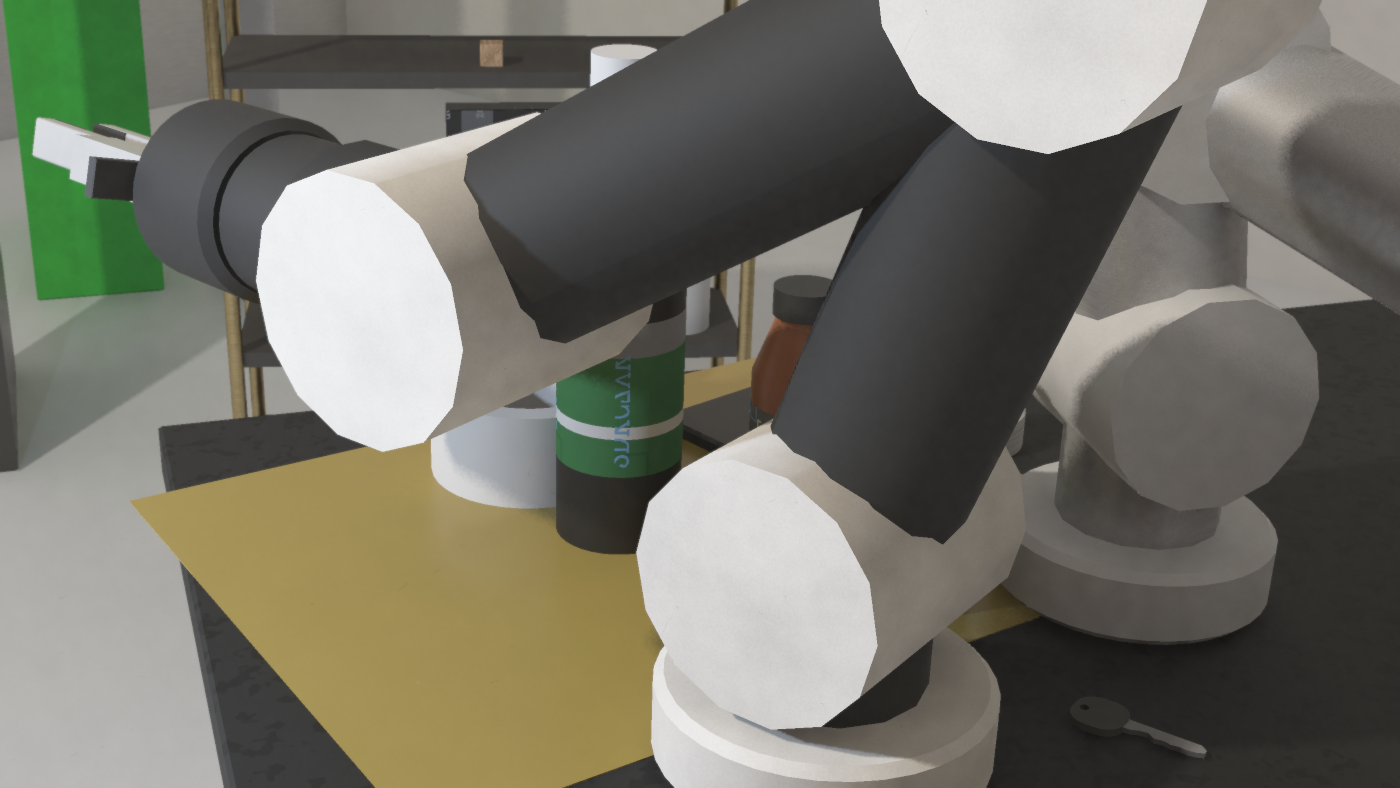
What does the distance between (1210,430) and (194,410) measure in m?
2.165

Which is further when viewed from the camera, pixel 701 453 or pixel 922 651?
pixel 701 453

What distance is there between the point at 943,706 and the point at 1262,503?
0.325 m

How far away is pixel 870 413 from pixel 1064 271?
3.13 inches

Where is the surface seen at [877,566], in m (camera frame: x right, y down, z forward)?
(0.059, 0.058, 0.604)

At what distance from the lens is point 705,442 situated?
0.959 metres

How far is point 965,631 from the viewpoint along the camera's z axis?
79.5 centimetres

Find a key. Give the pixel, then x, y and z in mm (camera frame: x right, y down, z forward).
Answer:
(1118, 721), at (168, 132, 728)

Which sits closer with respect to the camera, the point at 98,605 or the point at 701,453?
the point at 701,453

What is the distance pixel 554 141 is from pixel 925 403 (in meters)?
0.151

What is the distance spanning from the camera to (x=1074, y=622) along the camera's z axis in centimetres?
79.3

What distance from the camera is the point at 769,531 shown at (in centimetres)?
61.7

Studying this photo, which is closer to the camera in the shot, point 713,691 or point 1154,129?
point 1154,129

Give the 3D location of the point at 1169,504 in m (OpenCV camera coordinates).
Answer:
(0.199, 0.047, 0.769)

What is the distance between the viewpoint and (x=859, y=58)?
0.545 m

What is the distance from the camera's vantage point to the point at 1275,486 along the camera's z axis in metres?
0.945

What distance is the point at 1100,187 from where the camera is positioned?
0.548 m

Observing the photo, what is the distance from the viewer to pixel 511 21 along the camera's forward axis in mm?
4391
